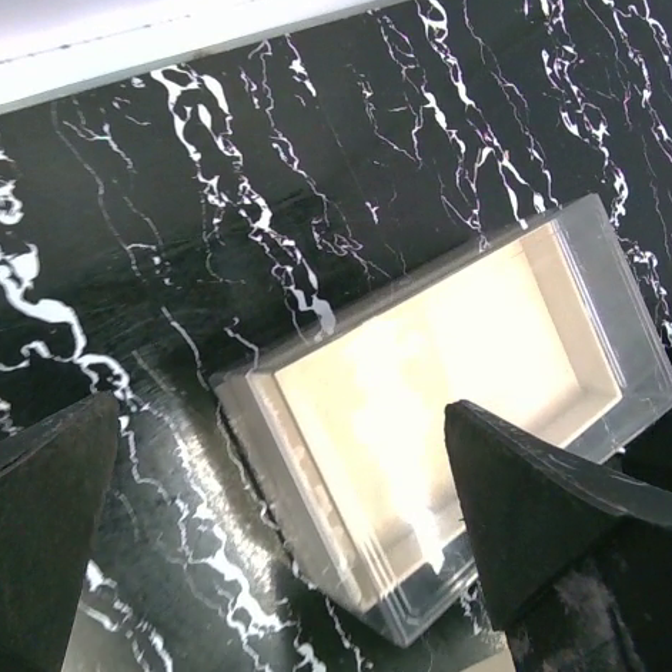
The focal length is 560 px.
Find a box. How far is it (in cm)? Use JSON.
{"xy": [531, 328], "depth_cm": 36.2}
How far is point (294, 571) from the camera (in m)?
0.34
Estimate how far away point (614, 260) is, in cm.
32.5
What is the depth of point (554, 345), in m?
0.37
